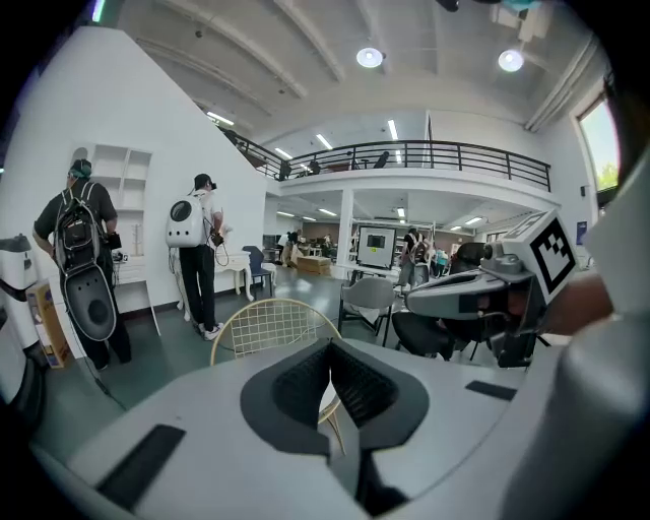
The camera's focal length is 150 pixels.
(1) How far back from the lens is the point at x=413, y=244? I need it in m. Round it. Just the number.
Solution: 2.7
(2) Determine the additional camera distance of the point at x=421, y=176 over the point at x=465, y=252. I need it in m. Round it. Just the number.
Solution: 1.7
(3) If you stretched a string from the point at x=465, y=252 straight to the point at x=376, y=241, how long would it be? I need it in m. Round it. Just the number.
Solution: 0.9
